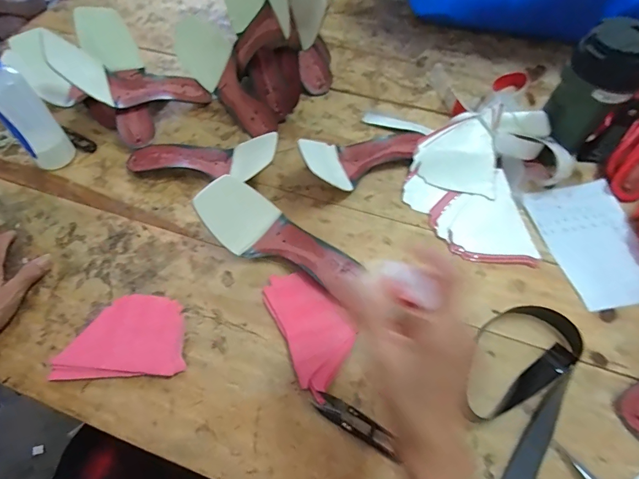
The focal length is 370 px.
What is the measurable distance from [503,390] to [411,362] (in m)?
0.22

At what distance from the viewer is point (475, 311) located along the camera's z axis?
0.46 meters

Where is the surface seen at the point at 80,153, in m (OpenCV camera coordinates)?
(-0.371, -0.133, 0.548)

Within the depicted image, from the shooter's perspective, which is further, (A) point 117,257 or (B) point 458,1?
(B) point 458,1

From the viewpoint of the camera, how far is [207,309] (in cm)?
43.5

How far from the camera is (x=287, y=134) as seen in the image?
1.999 ft

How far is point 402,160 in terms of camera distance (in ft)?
1.87

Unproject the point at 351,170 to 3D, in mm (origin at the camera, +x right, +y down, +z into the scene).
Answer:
(45, -103, 558)

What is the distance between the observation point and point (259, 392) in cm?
39.0

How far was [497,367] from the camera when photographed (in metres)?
0.42

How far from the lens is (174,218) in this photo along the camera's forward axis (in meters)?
0.50

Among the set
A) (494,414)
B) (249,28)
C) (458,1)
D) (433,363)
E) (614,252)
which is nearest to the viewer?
(433,363)

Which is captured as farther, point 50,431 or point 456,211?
point 50,431

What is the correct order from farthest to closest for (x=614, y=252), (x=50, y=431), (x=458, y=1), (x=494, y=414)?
(x=50, y=431)
(x=458, y=1)
(x=614, y=252)
(x=494, y=414)

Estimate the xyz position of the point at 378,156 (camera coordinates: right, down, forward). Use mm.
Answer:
(88, -127, 574)

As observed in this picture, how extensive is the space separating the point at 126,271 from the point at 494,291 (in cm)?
46.0

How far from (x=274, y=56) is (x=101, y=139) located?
30.6 cm

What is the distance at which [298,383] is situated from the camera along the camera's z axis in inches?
15.57

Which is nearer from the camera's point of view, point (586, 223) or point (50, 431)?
point (586, 223)

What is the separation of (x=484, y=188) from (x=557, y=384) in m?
0.26

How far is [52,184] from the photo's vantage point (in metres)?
0.52

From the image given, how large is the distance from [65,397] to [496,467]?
439 millimetres

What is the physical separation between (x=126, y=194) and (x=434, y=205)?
1.446 feet
